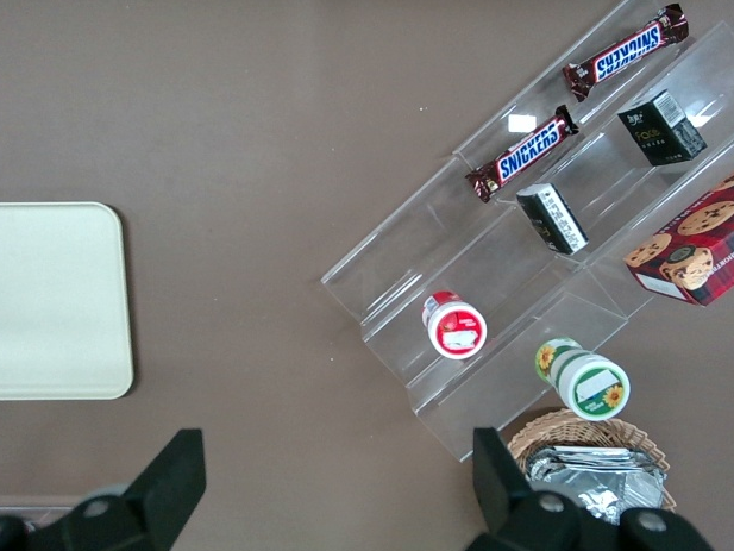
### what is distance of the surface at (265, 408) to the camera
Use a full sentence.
The surface at (265, 408) sits 64.9 centimeters from the camera.

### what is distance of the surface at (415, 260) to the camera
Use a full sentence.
The surface at (415, 260) sits 60.8 centimeters from the camera.

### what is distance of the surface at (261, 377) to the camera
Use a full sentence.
The surface at (261, 377) sits 64.2 centimeters from the camera.

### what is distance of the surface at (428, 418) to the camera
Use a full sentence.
The surface at (428, 418) sits 55.7 centimeters from the camera.

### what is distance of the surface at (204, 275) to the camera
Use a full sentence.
The surface at (204, 275) sits 62.3 centimeters from the camera.

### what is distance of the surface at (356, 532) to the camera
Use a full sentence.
The surface at (356, 532) sits 67.6 centimeters from the camera.

